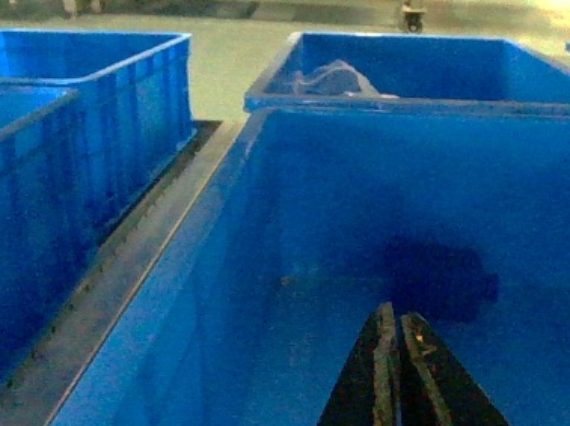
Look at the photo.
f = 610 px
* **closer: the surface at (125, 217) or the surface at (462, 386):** The surface at (462, 386)
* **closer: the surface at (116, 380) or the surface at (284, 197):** The surface at (116, 380)
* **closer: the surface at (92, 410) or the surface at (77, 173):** The surface at (92, 410)
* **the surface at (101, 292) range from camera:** 534 mm
